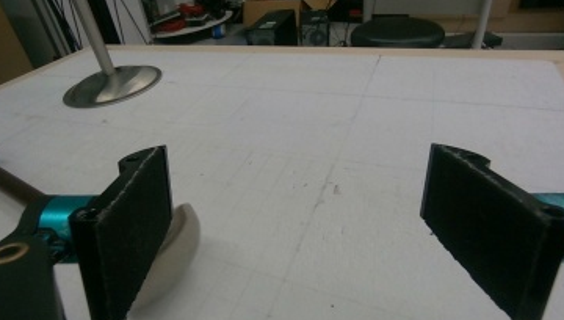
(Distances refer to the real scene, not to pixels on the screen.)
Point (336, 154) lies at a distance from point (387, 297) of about 13.9cm.
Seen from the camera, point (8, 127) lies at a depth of 42.7cm.
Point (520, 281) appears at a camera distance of 6.9cm.
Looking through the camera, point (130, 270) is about 7.5cm away.
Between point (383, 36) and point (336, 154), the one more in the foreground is point (336, 154).
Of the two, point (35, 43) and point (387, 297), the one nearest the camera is point (387, 297).
